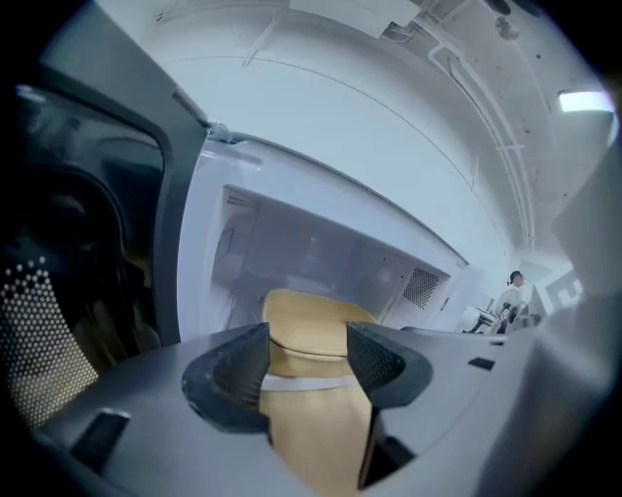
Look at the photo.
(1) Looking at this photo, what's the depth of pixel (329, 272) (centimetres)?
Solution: 43.0 cm, roughly.
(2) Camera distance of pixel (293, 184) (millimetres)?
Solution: It's roughly 86 mm from the lens.
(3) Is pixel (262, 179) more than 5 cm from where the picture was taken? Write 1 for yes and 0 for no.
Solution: 1
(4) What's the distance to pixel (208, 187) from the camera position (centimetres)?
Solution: The camera is 7.3 cm from pixel (208, 187).
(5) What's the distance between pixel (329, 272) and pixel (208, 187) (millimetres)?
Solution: Roughly 390 mm.
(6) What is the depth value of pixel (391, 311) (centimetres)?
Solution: Close to 25.9 cm.
